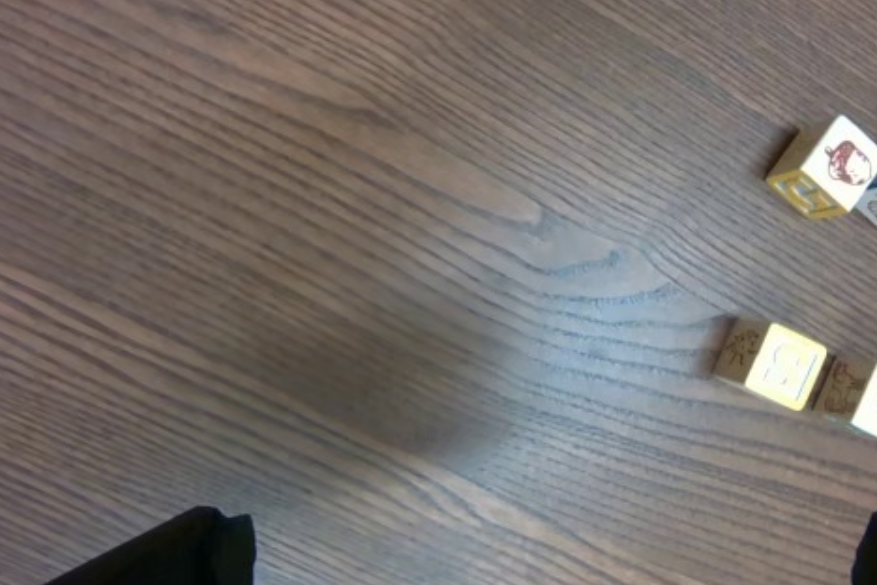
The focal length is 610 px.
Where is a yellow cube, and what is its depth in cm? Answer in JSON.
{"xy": [772, 359], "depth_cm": 26.1}
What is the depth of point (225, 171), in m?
0.246
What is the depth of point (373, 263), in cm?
25.9
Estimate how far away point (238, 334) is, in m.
0.251
